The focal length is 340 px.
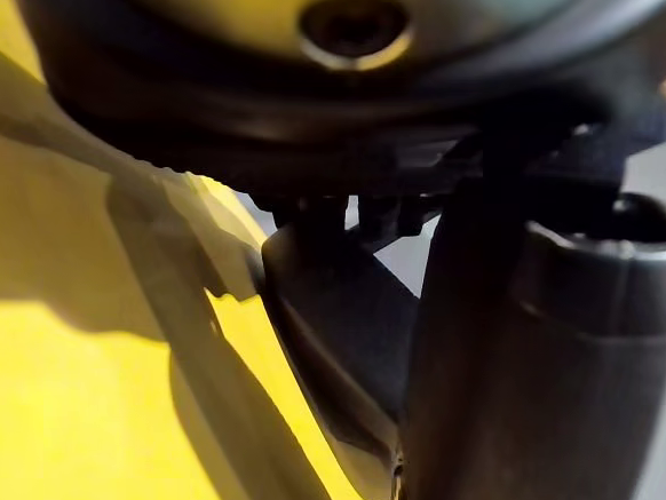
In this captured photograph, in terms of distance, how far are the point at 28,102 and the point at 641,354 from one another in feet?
0.389

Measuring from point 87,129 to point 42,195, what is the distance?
1.6 centimetres

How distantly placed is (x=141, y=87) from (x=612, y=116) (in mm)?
67

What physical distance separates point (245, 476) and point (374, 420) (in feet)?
0.149

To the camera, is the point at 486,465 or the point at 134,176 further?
the point at 134,176

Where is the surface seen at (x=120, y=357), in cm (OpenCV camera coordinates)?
(-3.6, 1.8, 6.0)

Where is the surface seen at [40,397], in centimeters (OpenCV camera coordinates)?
(-3.9, 2.0, 4.7)

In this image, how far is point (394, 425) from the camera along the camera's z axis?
10.0 centimetres

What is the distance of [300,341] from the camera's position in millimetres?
114

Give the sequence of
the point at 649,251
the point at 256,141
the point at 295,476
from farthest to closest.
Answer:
the point at 295,476 → the point at 256,141 → the point at 649,251

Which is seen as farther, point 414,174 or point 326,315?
point 326,315

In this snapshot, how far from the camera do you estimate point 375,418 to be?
103 millimetres

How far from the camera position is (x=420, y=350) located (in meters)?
0.063

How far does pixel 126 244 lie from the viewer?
0.260 feet

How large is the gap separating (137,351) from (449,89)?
6.6cm

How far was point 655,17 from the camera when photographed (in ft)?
0.126

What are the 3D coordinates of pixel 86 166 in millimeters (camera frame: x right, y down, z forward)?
(-58, -19, 84)

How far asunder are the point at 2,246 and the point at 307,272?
0.081 m

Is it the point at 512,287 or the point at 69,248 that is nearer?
the point at 512,287

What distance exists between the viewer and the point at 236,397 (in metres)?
0.078

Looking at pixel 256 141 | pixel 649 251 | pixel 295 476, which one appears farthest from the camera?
pixel 295 476

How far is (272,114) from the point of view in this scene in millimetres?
50

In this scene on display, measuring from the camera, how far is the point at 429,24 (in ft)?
0.127
